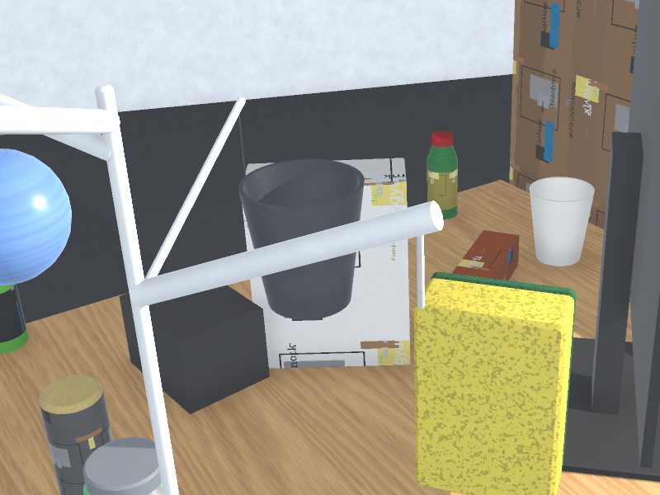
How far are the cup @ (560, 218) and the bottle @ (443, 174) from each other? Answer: 0.208 metres
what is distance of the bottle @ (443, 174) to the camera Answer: 1.349 metres
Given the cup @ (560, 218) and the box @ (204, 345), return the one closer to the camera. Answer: the box
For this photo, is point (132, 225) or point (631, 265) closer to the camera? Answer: point (132, 225)
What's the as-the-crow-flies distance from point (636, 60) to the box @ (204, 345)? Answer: 0.539 metres
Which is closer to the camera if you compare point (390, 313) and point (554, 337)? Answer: point (554, 337)
